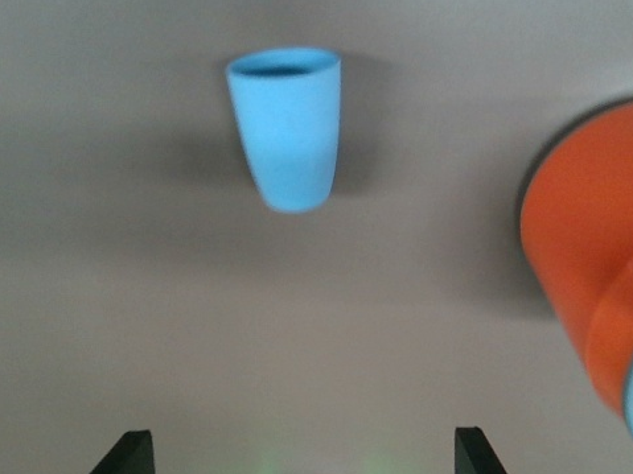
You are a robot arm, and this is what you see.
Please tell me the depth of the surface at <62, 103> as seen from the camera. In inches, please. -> 16.6in.
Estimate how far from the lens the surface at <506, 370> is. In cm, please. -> 50.2cm.
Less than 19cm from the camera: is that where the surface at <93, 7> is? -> No.
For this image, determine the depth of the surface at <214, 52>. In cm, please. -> 38.5cm.
